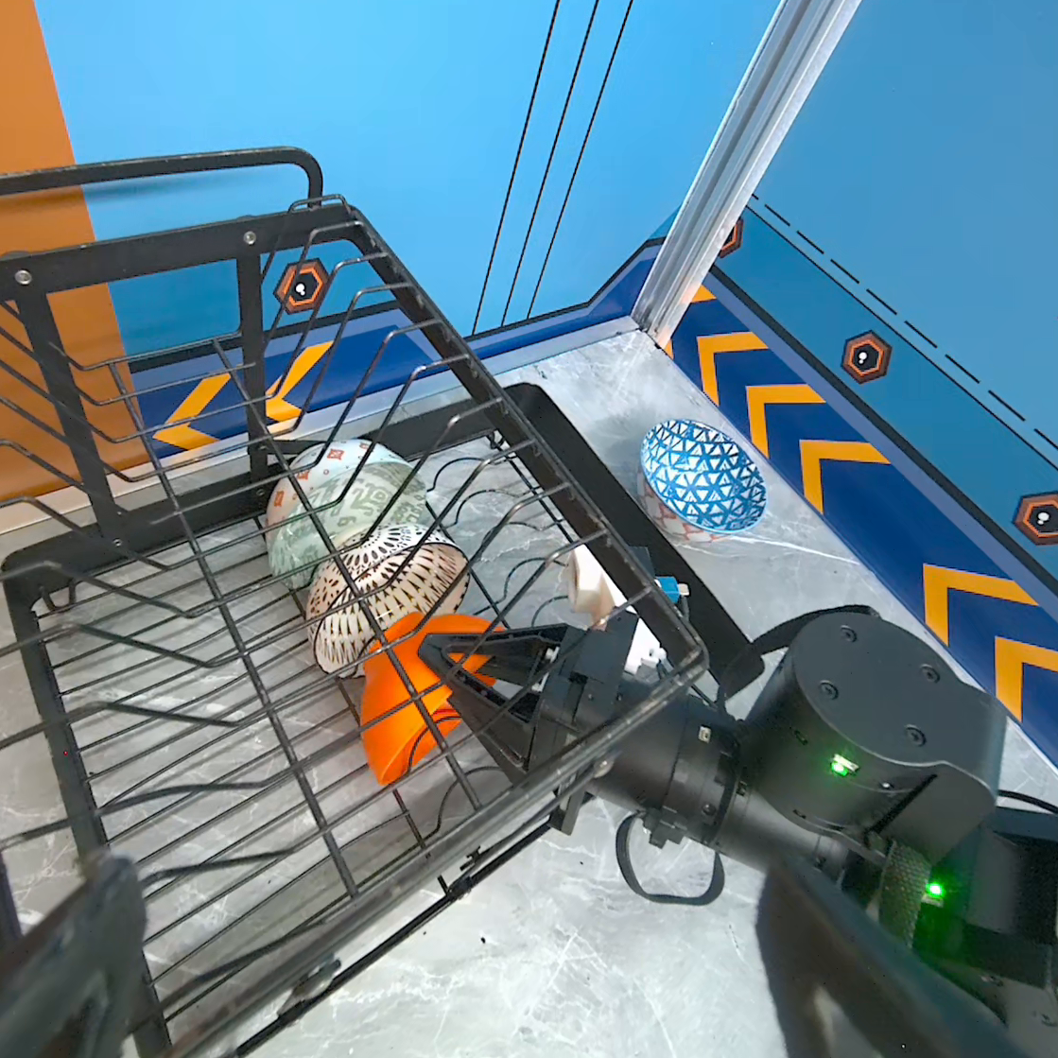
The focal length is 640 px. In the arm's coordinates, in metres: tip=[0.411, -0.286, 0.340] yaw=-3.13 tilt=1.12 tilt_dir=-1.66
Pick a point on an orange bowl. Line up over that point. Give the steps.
Orange bowl: at (399, 740)
Where the gripper would land: (326, 1006)
Error right in the image ≈ 0.022 m
Error up in the image ≈ 0.111 m
Image right, in the arm's axes = (cos(yaw), sin(yaw)) = (cos(-3.13), sin(-3.13)) = (-1.000, -0.012)
Image up, in the arm's axes = (-sin(yaw), cos(yaw)) = (0.012, -1.000)
Move = error right · image right + error up · image up = 0.022 · (-1.000, -0.012) + 0.111 · (0.012, -1.000) = (-0.021, -0.111) m
Goal = tip + move = (0.411, -0.286) + (-0.021, -0.111) = (0.390, -0.397) m
Length of the move = √((-0.021)² + (-0.111)²) = 0.113 m
Lined up before moving (within 0.02 m)? 0.113 ≥ 0.02, so no
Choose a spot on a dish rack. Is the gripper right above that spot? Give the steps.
Dish rack: at (134, 618)
Where the gripper would land: (326, 1006)
Error right in the image ≈ -0.154 m
Error up in the image ≈ 0.203 m
Image right, in the arm's axes = (cos(yaw), sin(yaw)) = (cos(-3.13), sin(-3.13)) = (-1.000, -0.012)
Image up, in the arm's axes = (-sin(yaw), cos(yaw)) = (0.012, -1.000)
Move = error right · image right + error up · image up = -0.154 · (-1.000, -0.012) + 0.203 · (0.012, -1.000) = (0.156, -0.201) m
Goal = tip + move = (0.411, -0.286) + (0.156, -0.201) = (0.567, -0.487) m
Length of the move = √(0.156² + (-0.201)²) = 0.254 m
Lined up (within 0.02 m)? 0.254 ≥ 0.02, so no
